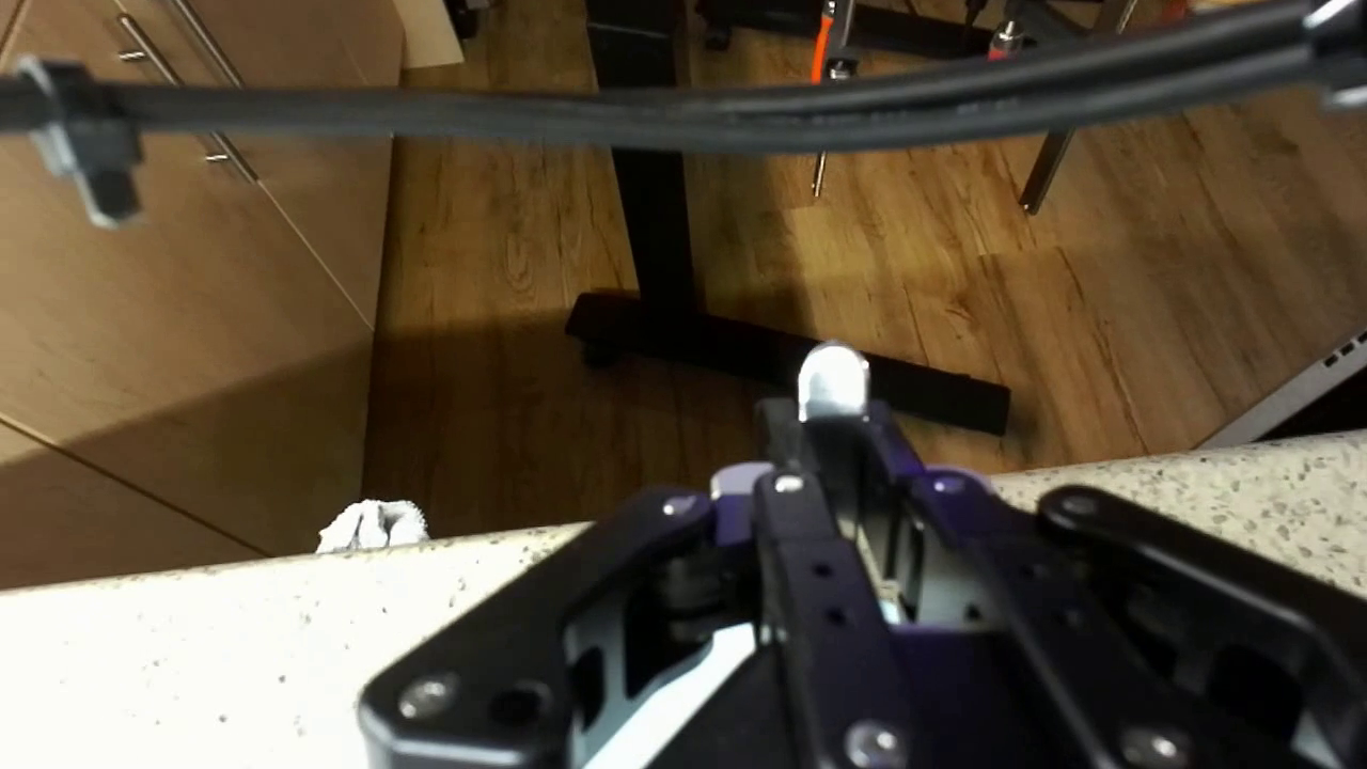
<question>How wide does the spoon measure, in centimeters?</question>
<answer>1.5 centimetres</answer>
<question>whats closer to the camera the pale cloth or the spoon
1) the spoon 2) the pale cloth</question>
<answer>1</answer>
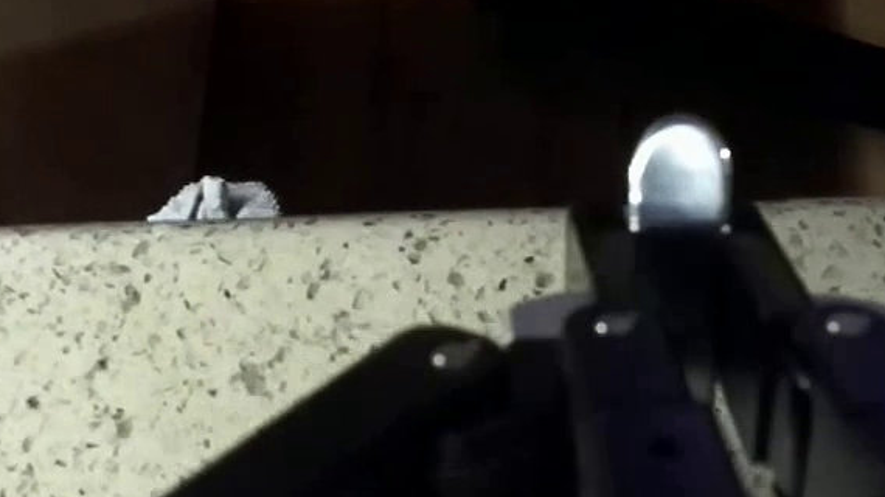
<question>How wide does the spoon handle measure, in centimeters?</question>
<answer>1.4 centimetres</answer>
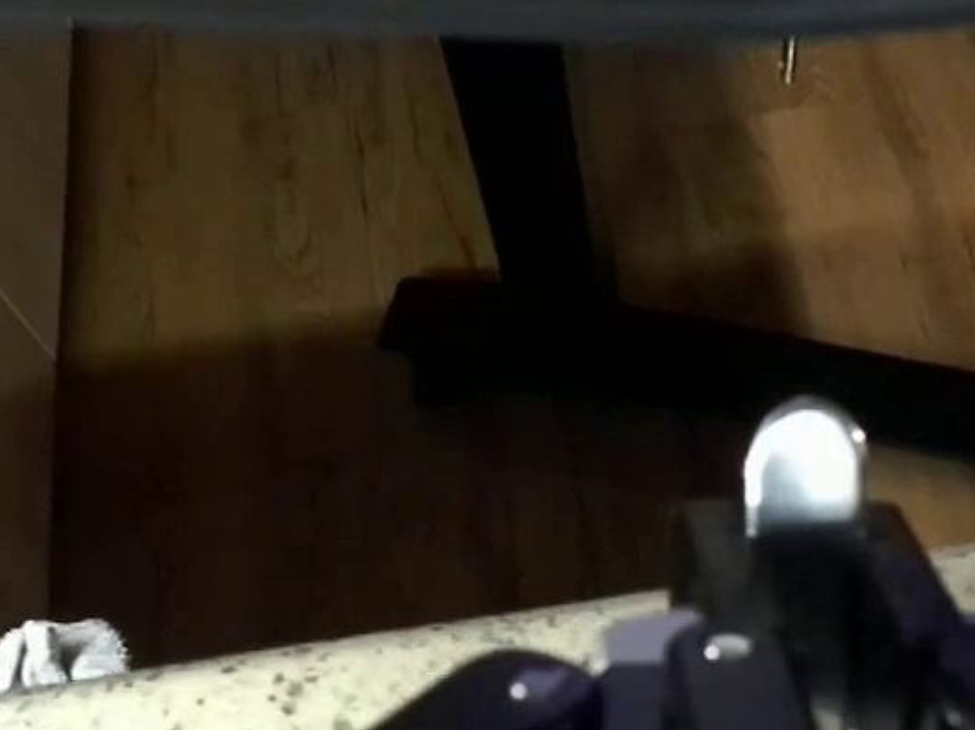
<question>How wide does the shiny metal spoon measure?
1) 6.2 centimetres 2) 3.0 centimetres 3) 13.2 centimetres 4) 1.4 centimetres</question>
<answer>4</answer>
